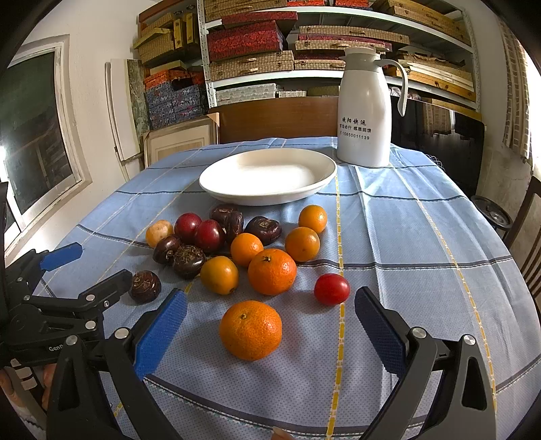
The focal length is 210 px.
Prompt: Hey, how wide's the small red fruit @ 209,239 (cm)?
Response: 3.8 centimeters, roughly.

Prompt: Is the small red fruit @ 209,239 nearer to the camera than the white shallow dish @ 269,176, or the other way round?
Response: The small red fruit, I think.

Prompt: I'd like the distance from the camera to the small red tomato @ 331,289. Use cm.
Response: About 16.8 centimeters.

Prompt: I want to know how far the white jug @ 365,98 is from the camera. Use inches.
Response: The depth is 14.2 inches.

